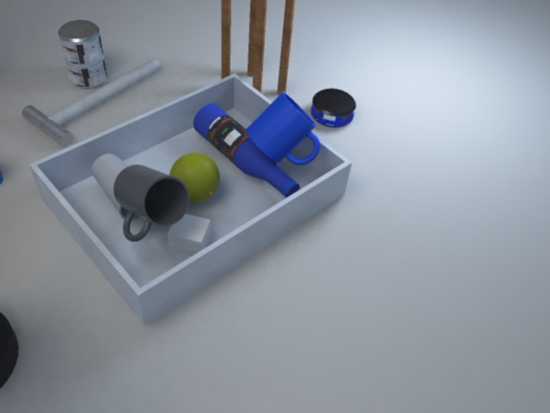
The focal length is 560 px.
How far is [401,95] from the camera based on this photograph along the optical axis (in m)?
1.163

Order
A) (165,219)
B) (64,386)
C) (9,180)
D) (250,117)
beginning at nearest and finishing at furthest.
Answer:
(64,386), (165,219), (9,180), (250,117)

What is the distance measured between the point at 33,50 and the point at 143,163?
425 millimetres

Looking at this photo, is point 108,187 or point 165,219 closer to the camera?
point 165,219

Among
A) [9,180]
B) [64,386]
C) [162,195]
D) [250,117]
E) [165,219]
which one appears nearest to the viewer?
[64,386]

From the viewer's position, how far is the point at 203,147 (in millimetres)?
1011

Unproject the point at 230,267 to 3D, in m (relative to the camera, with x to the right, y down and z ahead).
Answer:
(-0.066, 0.090, 0.840)

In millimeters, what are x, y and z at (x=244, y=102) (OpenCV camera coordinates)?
(-57, -194, 1054)

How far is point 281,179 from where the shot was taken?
91.1 centimetres

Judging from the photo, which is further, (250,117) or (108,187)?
(250,117)

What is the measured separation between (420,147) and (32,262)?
699 millimetres

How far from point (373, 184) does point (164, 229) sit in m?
0.368

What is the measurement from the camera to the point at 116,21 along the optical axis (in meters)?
1.274

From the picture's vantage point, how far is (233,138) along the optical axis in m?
0.949

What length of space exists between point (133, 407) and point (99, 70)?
664 mm

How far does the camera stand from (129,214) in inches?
32.09

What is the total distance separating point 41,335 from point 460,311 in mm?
586

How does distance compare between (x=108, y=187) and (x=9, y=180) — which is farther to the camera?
(x=9, y=180)

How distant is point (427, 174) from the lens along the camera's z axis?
101.2 cm

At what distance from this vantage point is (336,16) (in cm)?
135.7

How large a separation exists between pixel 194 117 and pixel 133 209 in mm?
307

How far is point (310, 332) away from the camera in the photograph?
78.1cm

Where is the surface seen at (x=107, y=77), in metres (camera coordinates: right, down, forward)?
(-0.337, -0.261, 1.134)
